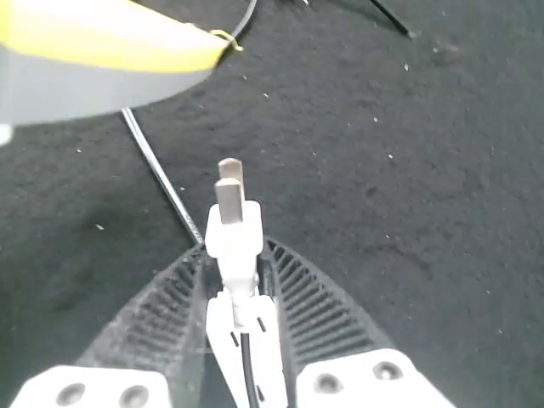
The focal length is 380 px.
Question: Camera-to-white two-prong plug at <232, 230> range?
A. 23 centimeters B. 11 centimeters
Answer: B. 11 centimeters

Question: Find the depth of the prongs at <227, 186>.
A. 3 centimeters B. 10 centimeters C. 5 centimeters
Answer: B. 10 centimeters

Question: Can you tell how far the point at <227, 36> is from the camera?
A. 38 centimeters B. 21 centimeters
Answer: B. 21 centimeters

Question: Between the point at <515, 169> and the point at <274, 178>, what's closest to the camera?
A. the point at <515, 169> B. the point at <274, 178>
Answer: B. the point at <274, 178>

